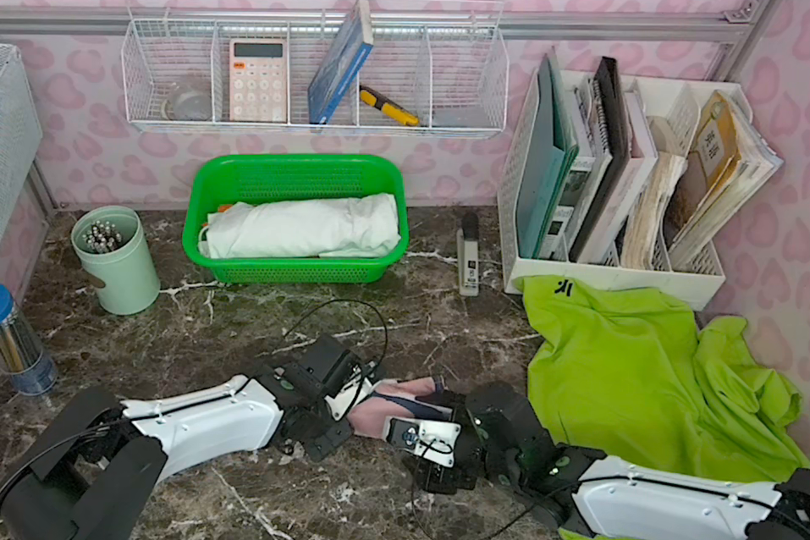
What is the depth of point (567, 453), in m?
0.68
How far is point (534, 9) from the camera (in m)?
0.98
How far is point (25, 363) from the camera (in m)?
0.93
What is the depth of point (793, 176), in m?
0.92
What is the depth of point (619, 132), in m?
0.89
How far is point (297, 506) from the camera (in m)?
0.87
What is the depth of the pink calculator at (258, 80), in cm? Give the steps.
Actual size ≈ 12.6 cm
Edge pixels: (258, 38), (258, 122)
Apparent size = 122 - 38 = 84 px
Focal length ≈ 630 px
Depth = focal length · actual size / apparent size = 630 · 12.6 / 84 = 94.5 cm
